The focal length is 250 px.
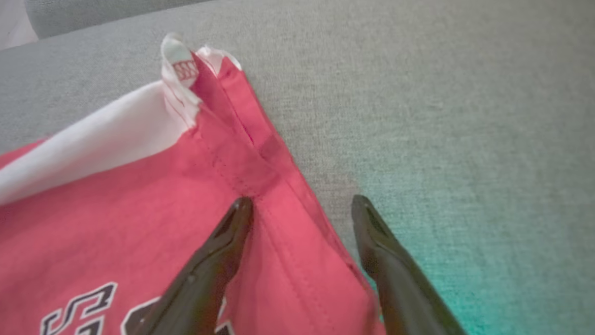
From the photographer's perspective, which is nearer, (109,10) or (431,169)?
(431,169)

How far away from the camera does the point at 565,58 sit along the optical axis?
11.8 centimetres

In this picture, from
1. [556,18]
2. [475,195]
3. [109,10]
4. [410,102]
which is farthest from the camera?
[109,10]

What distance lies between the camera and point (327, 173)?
102mm

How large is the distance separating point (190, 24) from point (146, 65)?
4.4cm

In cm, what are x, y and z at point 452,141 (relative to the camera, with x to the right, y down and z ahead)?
(6.4, -1.1, 10.3)

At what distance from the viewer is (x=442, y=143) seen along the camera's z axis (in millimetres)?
103

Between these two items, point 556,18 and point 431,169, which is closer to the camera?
point 431,169

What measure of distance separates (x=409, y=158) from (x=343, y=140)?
0.091 ft

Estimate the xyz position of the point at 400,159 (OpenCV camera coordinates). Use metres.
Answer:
(0.042, -0.003, 0.102)

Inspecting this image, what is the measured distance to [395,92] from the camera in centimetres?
11.8

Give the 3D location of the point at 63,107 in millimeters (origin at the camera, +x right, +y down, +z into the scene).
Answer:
(-136, -35, 143)

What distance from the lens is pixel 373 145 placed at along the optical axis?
0.11 metres

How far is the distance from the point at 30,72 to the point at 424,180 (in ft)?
0.85

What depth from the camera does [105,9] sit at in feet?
1.00

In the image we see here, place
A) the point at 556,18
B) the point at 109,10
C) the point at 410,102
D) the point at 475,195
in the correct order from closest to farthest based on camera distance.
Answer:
the point at 475,195
the point at 410,102
the point at 556,18
the point at 109,10

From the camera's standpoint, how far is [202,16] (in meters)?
0.17

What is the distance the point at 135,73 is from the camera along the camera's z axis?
5.84 inches

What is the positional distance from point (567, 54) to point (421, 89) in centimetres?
7.9

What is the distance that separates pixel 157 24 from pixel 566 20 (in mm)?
251

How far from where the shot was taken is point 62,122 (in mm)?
138
